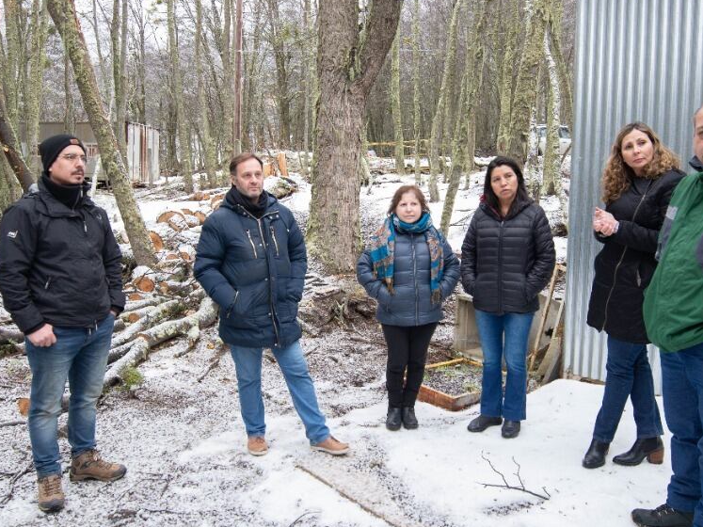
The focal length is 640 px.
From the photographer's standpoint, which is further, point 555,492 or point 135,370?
point 135,370

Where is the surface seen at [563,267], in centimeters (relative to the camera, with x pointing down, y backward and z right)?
(4, -656, 216)

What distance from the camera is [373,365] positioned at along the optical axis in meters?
6.17

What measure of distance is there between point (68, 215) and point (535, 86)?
20.1ft

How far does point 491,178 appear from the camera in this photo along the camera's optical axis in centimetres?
423

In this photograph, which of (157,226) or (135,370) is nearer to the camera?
(135,370)

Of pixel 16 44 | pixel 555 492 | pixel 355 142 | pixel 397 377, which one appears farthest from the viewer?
pixel 16 44

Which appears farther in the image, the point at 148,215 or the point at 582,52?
the point at 148,215

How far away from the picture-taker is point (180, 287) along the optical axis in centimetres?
804

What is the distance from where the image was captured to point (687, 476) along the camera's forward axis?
3093 millimetres

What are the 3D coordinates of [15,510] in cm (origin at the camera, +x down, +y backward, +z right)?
(137, -356, -186)

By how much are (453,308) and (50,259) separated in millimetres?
5658

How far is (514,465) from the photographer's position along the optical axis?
389cm

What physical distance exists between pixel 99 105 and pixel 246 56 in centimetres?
2250

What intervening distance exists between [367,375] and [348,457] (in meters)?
1.84

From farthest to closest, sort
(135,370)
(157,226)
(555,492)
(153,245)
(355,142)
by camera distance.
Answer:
(157,226), (153,245), (355,142), (135,370), (555,492)

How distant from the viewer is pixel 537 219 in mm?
4242

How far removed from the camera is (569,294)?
5281 mm

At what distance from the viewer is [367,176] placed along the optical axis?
16550mm

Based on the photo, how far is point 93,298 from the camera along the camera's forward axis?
3.57 m

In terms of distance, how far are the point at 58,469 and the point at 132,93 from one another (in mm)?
30482

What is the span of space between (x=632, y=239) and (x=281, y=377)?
11.2 feet

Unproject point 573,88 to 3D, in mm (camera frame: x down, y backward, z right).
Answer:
(-1386, -5124, 1767)
